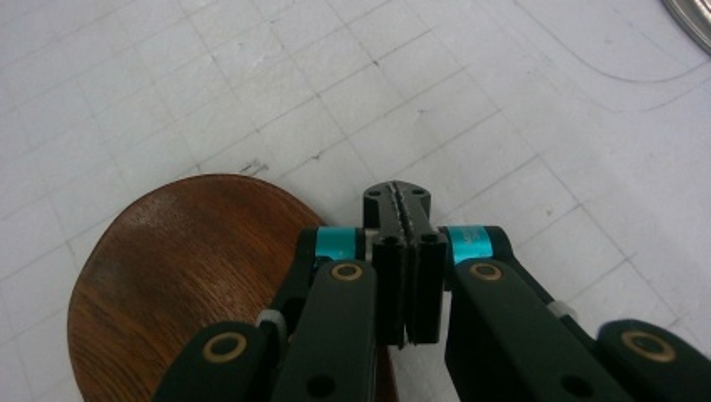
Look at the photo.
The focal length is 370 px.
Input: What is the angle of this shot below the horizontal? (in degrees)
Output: 74 deg
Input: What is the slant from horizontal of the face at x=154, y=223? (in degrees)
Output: 4 deg
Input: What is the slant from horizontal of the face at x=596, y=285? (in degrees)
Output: 0 deg
